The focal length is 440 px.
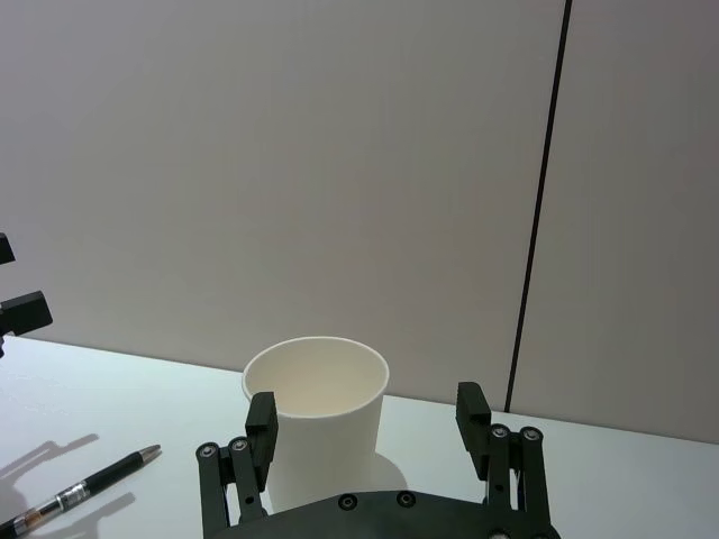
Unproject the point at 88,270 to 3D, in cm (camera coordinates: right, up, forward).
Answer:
(-29.7, 0.0, 48.5)

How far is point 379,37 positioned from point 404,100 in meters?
0.049

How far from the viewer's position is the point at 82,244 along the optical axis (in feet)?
1.551

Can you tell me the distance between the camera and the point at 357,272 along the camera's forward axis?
410 mm

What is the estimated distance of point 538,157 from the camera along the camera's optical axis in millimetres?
335

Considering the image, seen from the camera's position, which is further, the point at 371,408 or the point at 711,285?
the point at 711,285

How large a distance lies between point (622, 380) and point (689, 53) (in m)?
0.261

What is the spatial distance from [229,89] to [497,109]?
0.716ft

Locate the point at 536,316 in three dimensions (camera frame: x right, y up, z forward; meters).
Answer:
(0.156, -0.040, 0.385)

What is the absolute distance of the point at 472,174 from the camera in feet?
1.154

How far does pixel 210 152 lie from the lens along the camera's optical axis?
39.7 centimetres

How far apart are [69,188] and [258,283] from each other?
220 millimetres

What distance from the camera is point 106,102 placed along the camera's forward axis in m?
0.402

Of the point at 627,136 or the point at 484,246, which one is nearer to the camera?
the point at 627,136

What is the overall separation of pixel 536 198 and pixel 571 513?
0.236m

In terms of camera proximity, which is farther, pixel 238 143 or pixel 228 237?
pixel 228 237

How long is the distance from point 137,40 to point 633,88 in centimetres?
38.9

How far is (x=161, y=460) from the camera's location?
0.365 meters

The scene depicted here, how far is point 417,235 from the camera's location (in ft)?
1.256

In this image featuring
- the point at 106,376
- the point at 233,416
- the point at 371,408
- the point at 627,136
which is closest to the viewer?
the point at 371,408

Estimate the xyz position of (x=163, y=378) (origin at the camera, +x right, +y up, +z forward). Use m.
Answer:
(-0.202, -0.114, 0.460)

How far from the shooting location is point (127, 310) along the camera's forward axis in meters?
0.494

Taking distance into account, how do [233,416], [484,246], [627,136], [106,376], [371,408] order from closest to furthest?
[371,408] < [627,136] < [484,246] < [233,416] < [106,376]
